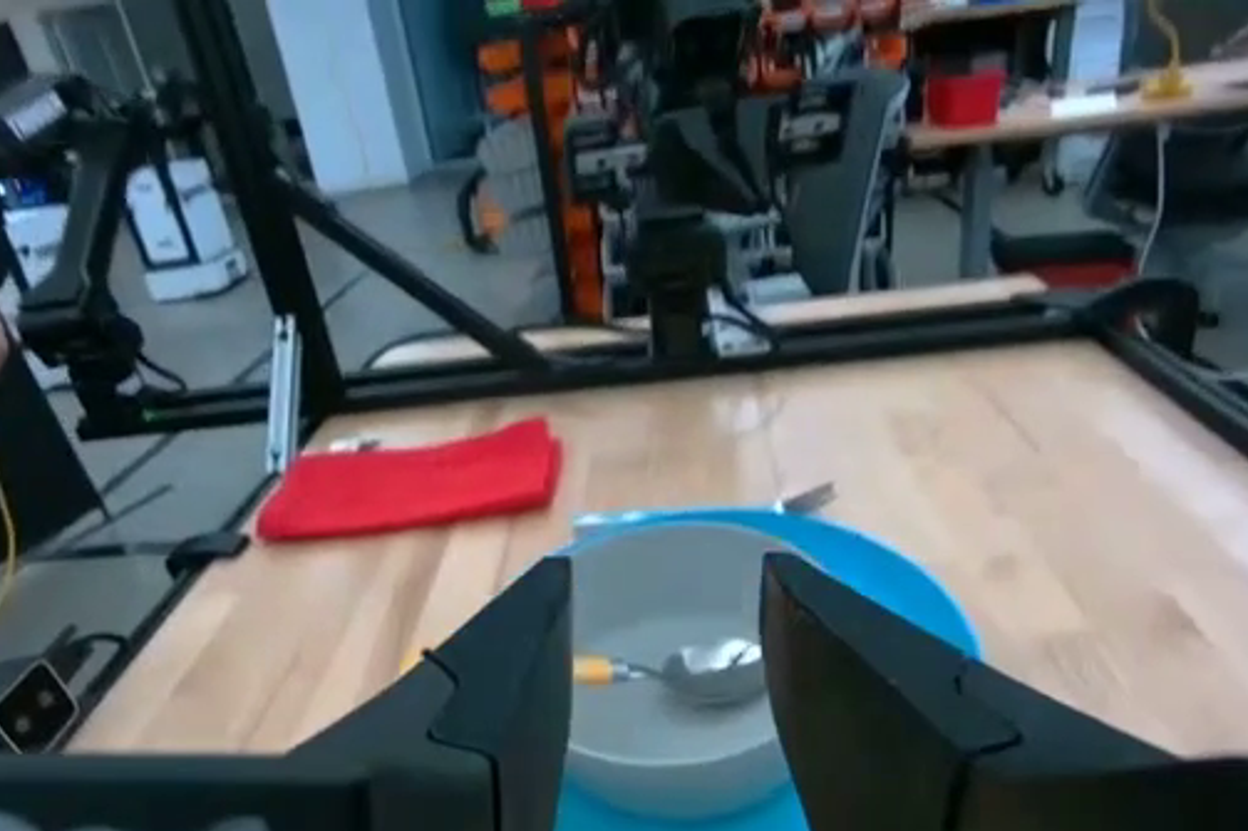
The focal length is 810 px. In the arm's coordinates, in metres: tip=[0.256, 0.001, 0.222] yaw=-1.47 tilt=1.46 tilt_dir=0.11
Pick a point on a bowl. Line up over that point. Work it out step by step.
Bowl: pixel (686, 782)
Going straight down, the gripper lands: below the image
Offset right in the image ≈ 0.000 m
Offset up in the image ≈ 0.135 m
Image right, in the arm's axes = (cos(yaw), sin(yaw)) = (cos(-1.47), sin(-1.47)) = (0.101, -0.995)
Image up, in the arm's axes = (-sin(yaw), cos(yaw)) = (0.995, 0.101)
Move = offset right × image right + offset up × image up = 0.000 × (0.101, -0.995) + 0.135 × (0.995, 0.101) = (0.134, 0.014) m
Target = tip + move = (0.256, 0.001) + (0.134, 0.014) = (0.390, 0.015) m
Length of the move = √(0.134² + 0.014²) = 0.135 m
Lined up to begin with (within 0.02 m)? 0.135 ≥ 0.02, so no
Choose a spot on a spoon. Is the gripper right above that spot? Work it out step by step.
Spoon: pixel (713, 673)
Going straight down, the gripper lands: below the image
Offset right in the image ≈ 0.020 m
Offset up in the image ≈ 0.222 m
Image right, in the arm's axes = (cos(yaw), sin(yaw)) = (cos(-1.47), sin(-1.47)) = (0.101, -0.995)
Image up, in the arm's axes = (-sin(yaw), cos(yaw)) = (0.995, 0.101)
Move = offset right × image right + offset up × image up = 0.020 × (0.101, -0.995) + 0.222 × (0.995, 0.101) = (0.223, 0.003) m
Target = tip + move = (0.256, 0.001) + (0.223, 0.003) = (0.479, 0.004) m
Length of the move = √(0.223² + 0.003²) = 0.223 m
Lined up (within 0.02 m)? 0.223 ≥ 0.02, so no
